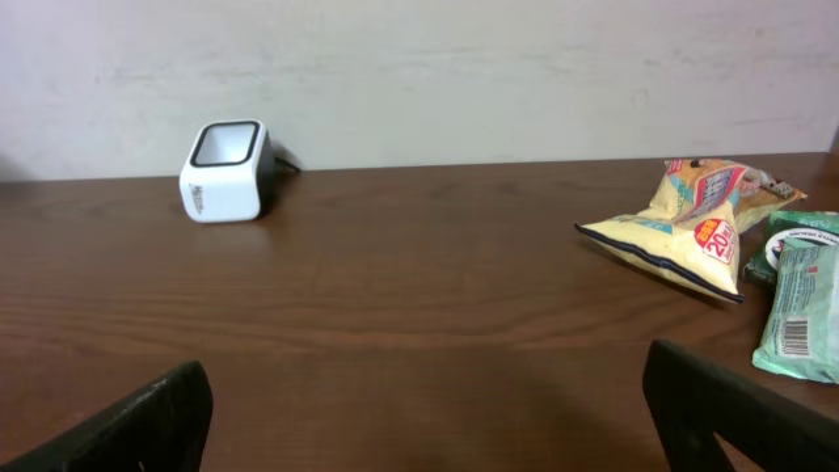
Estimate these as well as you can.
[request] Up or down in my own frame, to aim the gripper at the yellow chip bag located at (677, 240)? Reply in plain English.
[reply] To aim directly at the yellow chip bag located at (677, 240), the end effector must shift, in its own frame, down.
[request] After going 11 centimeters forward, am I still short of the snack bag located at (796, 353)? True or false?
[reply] true
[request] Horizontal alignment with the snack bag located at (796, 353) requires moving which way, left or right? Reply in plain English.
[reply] Aligning the TCP with the snack bag located at (796, 353) requires a shift to the right.
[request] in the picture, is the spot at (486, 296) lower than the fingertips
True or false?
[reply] False.
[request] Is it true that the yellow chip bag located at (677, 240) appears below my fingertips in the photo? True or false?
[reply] False.
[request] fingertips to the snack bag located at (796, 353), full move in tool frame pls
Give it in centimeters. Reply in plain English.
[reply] The TCP reaches the snack bag located at (796, 353) after a tool-frame translation of 24.8 centimeters right, 11.4 centimeters down and 14.9 centimeters forward.
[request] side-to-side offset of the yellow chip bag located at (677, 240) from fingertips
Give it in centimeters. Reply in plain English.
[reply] The left-right offset of the yellow chip bag located at (677, 240) with respect to the end effector is 20.8 centimeters right.
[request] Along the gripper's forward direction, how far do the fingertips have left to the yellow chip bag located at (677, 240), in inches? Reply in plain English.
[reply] Along the tool axis, the yellow chip bag located at (677, 240) sits beyond the tool tip by 9.3 inches.
